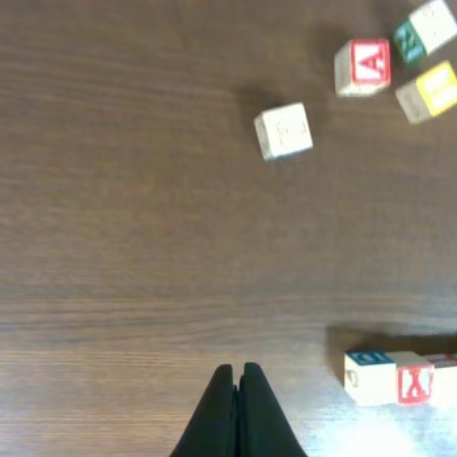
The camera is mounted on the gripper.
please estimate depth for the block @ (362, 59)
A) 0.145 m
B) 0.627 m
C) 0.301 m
C
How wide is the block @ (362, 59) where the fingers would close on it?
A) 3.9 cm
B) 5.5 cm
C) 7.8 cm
A
